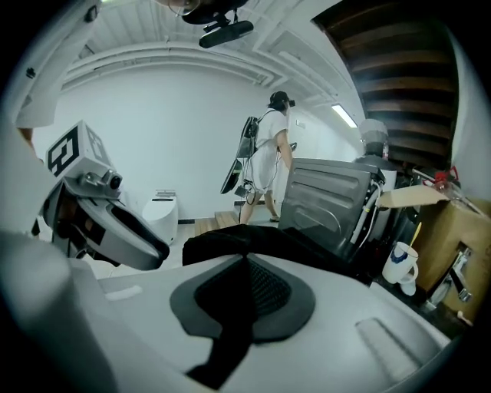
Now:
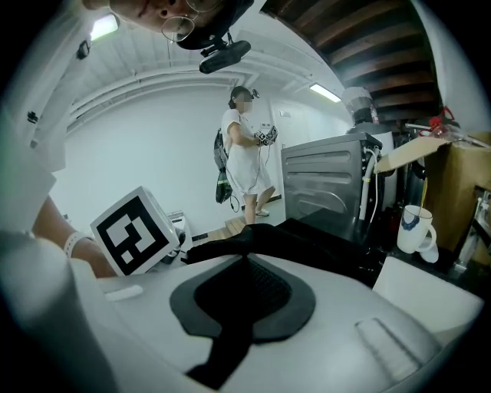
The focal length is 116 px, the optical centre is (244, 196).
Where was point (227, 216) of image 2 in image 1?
[220, 208]
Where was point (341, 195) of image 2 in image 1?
[338, 216]
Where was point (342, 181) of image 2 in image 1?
[343, 204]
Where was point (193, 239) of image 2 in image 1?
[179, 222]
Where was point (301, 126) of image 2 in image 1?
[312, 140]
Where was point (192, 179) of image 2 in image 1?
[193, 162]
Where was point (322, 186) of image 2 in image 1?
[322, 204]
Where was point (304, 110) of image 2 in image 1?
[319, 125]
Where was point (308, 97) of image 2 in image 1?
[326, 115]
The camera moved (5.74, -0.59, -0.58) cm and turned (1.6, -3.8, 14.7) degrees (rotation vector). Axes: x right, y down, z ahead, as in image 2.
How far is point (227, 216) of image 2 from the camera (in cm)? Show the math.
In image 1: (220, 208)
Lens distortion: small
Without the rotation = (220, 208) rotated by (-1.6, 3.8, -14.7) degrees = (232, 216)
Disparity in x = 232 - 227 = 5 px, too small to triangulate
Estimated depth ≈ 204.0 cm
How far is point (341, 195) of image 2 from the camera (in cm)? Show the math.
In image 1: (338, 216)
Lens distortion: too large to triangulate
Estimated depth ≈ 44.3 cm
